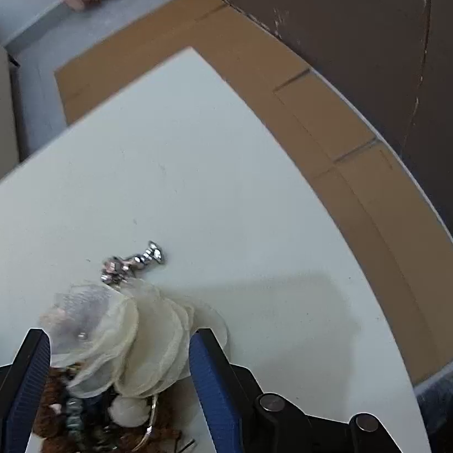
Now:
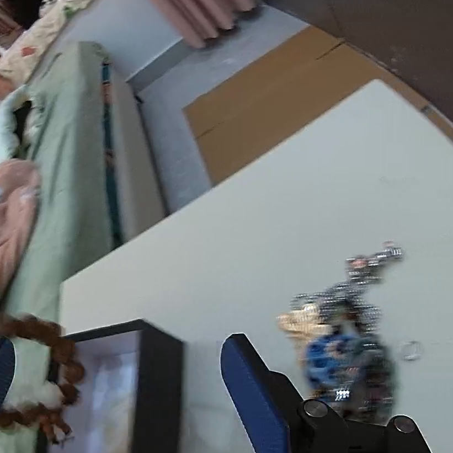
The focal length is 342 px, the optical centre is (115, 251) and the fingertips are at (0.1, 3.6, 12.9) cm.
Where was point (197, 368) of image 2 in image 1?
out of view
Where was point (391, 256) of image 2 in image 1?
[150, 259]
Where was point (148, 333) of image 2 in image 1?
out of view
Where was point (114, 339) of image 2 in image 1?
out of view
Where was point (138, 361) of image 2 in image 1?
out of view
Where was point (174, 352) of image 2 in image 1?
out of view
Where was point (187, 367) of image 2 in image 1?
out of view
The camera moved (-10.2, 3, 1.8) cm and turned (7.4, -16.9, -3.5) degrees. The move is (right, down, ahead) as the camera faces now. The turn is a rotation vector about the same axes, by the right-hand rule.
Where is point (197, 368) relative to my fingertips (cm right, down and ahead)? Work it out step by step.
In image 1: out of view, so can't triangulate
Depth ≈ 24.6 cm
Right of the camera ≈ 6.3 cm
Down from the camera ≈ 9.0 cm
Offset = (right, down, depth) - fingertips = (6.3, 9.0, 24.6) - (0.1, 3.6, 12.9) = (6.2, 5.4, 11.7) cm
Between the fingers? no
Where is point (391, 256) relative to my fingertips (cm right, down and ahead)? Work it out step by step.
In image 1: (150, 259)
Lens distortion: too large to triangulate
Depth ≈ 16.7 cm
Right of the camera ≈ 17.8 cm
Down from the camera ≈ 0.3 cm
Offset = (right, down, depth) - fingertips = (17.8, 0.3, 16.7) - (0.1, 3.6, 12.9) = (17.7, -3.3, 3.8) cm
Between the fingers? no
